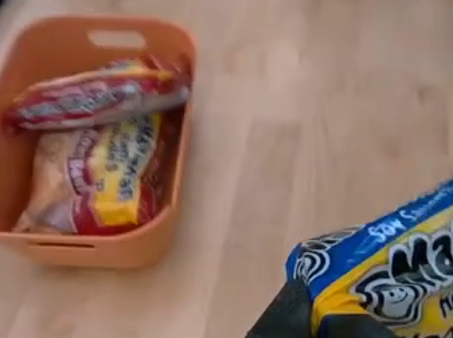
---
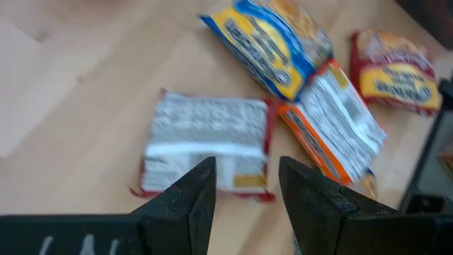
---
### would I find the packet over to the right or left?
Right

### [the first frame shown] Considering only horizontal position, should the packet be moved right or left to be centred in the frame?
Right

